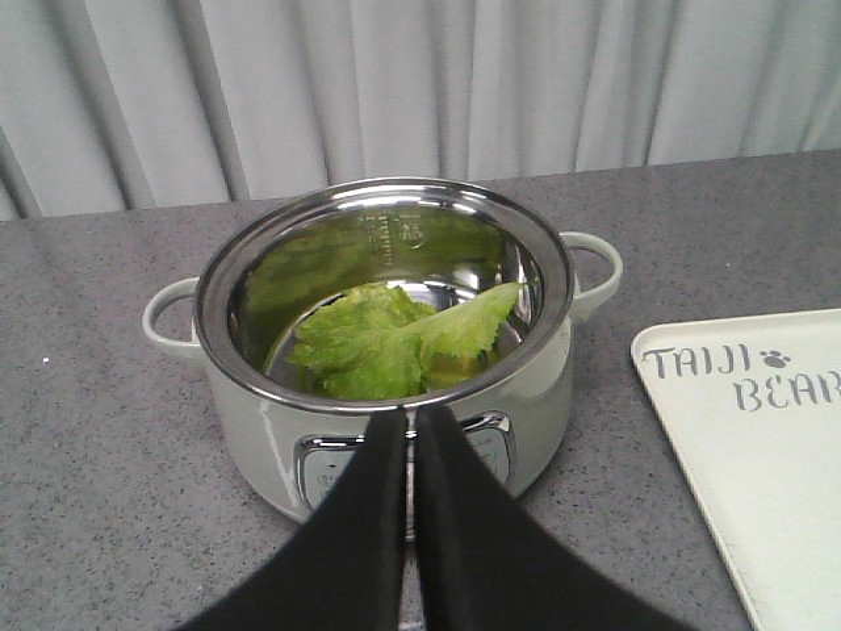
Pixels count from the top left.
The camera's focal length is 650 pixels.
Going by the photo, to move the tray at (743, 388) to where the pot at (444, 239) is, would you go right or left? left
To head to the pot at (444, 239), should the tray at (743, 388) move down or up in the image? up
